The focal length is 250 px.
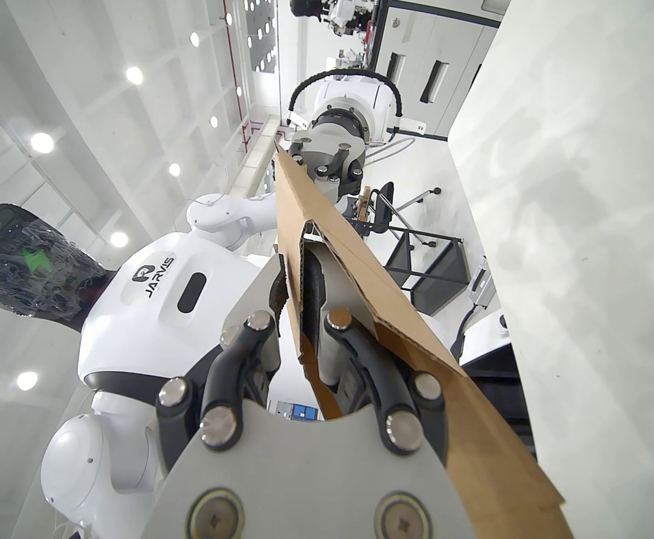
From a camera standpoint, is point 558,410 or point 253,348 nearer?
point 253,348

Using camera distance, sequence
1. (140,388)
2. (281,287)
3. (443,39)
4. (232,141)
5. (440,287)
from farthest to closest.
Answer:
(232,141) → (440,287) → (443,39) → (140,388) → (281,287)

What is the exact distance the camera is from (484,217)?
0.404 meters

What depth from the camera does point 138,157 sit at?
3.723 m

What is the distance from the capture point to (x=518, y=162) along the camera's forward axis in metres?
0.342

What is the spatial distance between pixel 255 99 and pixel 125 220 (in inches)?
175.02

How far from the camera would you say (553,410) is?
23.1cm

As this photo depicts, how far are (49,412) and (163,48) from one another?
217.96 inches

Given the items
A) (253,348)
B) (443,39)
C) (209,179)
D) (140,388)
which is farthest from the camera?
(209,179)

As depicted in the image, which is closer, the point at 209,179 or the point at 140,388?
the point at 140,388

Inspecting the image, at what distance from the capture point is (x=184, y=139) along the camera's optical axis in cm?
435.3

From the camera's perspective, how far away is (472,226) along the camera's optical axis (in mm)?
1419

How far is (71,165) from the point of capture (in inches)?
119.94

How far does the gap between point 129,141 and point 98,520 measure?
182.88 inches

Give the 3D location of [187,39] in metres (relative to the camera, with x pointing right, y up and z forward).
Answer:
(-2.186, 3.902, 3.979)

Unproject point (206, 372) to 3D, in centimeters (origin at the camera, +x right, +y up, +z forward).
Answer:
(-3.5, -3.5, 8.0)

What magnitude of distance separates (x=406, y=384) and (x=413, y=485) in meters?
0.026

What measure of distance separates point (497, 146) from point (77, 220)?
4513 millimetres

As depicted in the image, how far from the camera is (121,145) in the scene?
3.442 metres

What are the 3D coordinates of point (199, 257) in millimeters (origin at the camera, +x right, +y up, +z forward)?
(-189, 10, 403)

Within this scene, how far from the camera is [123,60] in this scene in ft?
10.429

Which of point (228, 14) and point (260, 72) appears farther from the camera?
point (260, 72)

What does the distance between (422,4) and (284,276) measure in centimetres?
84.7
